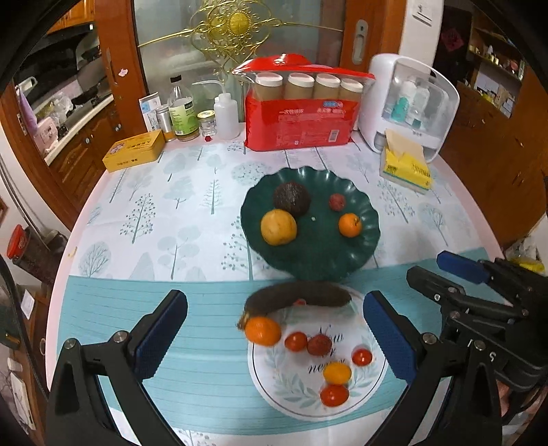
- How far do you reckon the yellow tin @ 134,150 is from the dark overripe banana @ 298,297 in mm?
= 534
- How far do you reckon the surface at 268,69 is from the reddish lychee @ 319,344 in mm?
= 475
- How far do you reckon the small orange mandarin @ 263,330 is from the dark avocado @ 291,199 in mm?
= 198
- How far do you reckon the red lychee @ 336,201 is from the yellow tissue pack @ 408,166 in mm?
= 231
- How far do you reckon the large yellow-orange citrus @ 278,227 is from the small yellow-orange fruit @ 337,373 in mm?
= 215
- How far do you reckon the surface at 366,282 is from the surface at 325,222 in mm?
= 125
